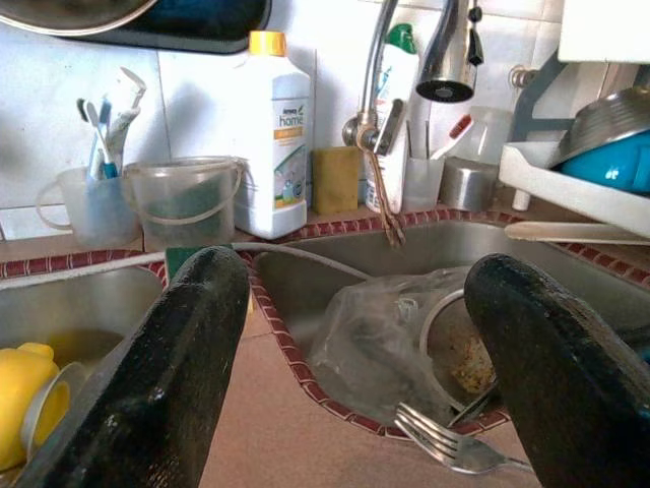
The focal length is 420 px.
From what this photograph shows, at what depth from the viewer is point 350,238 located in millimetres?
530

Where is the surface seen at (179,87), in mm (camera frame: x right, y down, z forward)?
(-172, -175, 464)

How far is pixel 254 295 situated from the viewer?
36.7 cm

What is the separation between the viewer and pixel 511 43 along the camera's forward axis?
2.044 ft

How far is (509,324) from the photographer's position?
84 mm

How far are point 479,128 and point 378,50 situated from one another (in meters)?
0.200

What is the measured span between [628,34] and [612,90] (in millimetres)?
257

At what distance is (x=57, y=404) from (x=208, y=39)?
1.269 ft

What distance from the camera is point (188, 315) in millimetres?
70

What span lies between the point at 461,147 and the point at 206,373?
23.50 inches

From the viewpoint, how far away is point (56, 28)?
37.0cm

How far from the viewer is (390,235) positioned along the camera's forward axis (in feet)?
1.822

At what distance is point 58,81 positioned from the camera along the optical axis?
41.6 cm

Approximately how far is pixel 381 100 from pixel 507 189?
0.260 meters

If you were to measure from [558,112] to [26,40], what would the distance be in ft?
2.286

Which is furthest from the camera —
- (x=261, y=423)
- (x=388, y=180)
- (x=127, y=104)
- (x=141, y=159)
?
(x=388, y=180)

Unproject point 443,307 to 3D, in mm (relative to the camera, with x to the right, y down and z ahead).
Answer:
(139, 81, 506)

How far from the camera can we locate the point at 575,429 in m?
0.064

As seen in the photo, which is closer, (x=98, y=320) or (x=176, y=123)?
(x=98, y=320)

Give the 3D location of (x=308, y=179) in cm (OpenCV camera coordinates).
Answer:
(-3.1, -8.5, 56.4)

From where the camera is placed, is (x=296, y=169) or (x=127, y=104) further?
(x=296, y=169)

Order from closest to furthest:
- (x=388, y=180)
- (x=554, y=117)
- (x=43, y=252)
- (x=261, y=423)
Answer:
(x=261, y=423), (x=43, y=252), (x=388, y=180), (x=554, y=117)

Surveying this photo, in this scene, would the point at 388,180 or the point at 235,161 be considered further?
the point at 388,180
